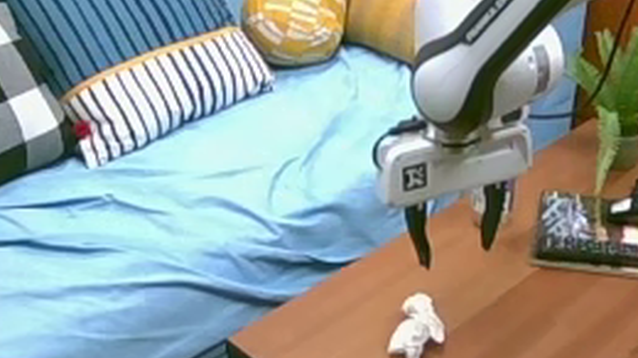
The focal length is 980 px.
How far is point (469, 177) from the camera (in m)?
1.17
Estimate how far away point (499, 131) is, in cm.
115.2
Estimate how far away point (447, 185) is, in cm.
116.1
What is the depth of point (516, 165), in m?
1.20
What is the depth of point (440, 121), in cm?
97.6
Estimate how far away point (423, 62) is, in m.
0.97
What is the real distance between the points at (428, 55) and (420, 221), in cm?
26.4
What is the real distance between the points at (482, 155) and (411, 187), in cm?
9.9
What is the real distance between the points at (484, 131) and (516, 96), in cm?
13.0
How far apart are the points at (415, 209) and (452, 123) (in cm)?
21.2
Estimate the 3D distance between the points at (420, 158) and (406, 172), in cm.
2.4
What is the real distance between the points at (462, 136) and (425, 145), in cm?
14.1
